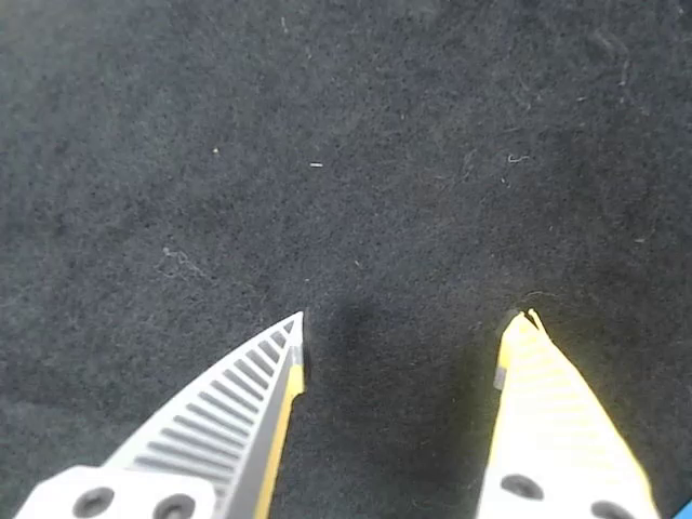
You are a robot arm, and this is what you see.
Query: I'd like the distance from the camera to the point at column 535, row 58. Reply in plain English.
Result: About 13.6 cm from the camera.
Query: how far away is the point at column 401, row 443 from the camera in this shot
Reply in plain English.
Result: Depth: 14.9 cm.
Query: How far is the point at column 593, row 28 from where the picture was taken? Reply in plain English.
Result: Approximately 13.6 cm.
